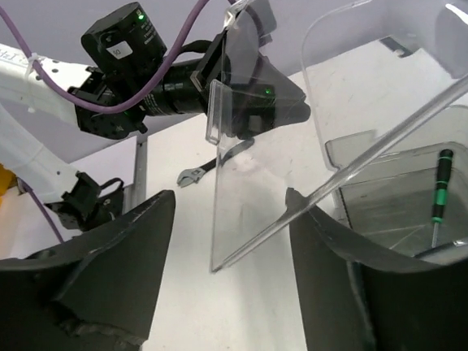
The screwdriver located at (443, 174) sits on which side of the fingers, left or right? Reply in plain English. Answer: Compared with the jaws, the screwdriver located at (443, 174) is off to the right.
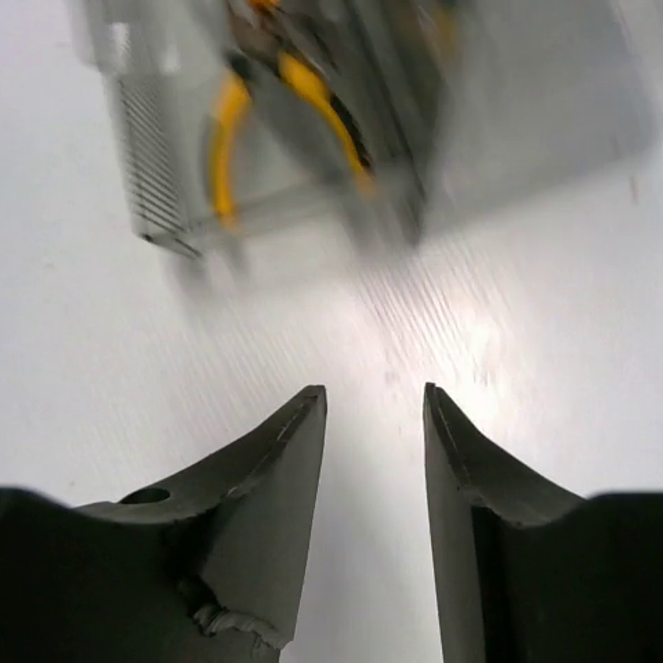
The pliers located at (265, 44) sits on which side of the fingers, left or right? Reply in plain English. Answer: Compared with the jaws, the pliers located at (265, 44) is off to the left.
